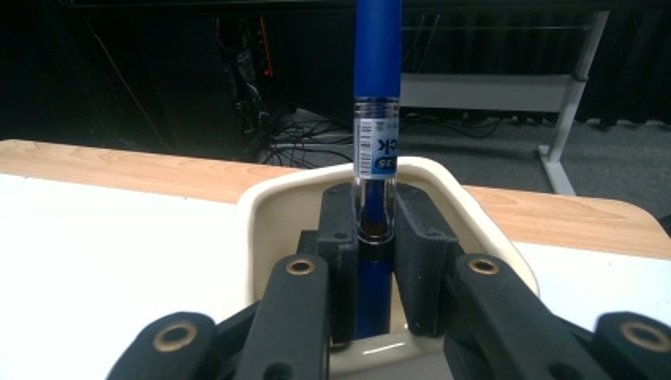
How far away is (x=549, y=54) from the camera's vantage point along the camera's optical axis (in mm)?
1559

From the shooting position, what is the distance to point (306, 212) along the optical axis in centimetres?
13.7

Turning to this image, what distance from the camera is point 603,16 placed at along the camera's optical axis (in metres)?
1.09

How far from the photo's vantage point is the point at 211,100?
1.33 meters

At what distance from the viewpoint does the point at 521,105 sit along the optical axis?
1.36 m

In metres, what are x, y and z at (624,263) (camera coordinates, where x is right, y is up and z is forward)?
(0.197, -0.051, 0.234)

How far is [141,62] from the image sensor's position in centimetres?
114.5

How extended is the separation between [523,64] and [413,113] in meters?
0.56

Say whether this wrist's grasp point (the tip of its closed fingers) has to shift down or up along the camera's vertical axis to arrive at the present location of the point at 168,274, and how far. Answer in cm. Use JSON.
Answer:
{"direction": "down", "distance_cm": 5.3}

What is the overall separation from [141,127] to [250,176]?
106.5cm

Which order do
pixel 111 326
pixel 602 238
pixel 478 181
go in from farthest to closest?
pixel 478 181
pixel 602 238
pixel 111 326

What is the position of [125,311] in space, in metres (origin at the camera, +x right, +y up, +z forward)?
(-0.133, -0.077, 0.215)

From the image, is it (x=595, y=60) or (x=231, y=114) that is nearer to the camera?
(x=231, y=114)

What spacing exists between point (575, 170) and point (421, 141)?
661mm

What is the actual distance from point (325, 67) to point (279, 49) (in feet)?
1.05

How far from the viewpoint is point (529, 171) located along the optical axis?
56.62 inches

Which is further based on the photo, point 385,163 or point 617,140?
point 617,140

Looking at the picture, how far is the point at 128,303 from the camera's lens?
22.0cm

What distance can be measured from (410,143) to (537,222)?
1.48 metres

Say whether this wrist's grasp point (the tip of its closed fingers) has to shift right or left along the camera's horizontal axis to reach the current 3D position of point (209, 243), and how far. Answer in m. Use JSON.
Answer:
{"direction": "left", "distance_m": 0.105}

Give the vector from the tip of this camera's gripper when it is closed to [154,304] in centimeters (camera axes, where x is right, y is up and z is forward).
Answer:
(-12.5, -6.7, 10.5)

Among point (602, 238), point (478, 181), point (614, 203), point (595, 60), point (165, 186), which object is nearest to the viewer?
point (602, 238)

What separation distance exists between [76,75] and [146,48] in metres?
0.22

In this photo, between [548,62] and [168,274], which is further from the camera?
[548,62]

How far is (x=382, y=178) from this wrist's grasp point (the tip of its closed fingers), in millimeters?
36

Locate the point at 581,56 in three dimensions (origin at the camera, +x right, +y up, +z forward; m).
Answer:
(0.843, 0.458, 1.171)

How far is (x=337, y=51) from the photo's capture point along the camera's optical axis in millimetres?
1506
